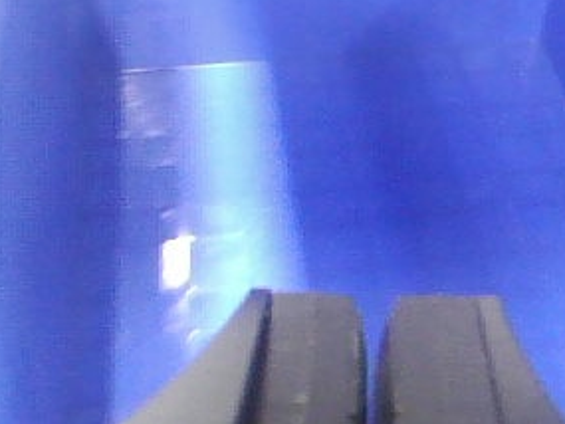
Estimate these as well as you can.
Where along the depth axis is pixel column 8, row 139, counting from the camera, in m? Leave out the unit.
0.403
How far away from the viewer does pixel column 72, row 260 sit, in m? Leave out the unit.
0.498
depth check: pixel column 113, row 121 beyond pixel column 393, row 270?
yes
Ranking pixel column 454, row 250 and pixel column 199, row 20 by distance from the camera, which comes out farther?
pixel column 199, row 20
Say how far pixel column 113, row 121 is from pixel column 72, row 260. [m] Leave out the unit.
0.133
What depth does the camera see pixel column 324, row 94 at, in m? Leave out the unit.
0.624
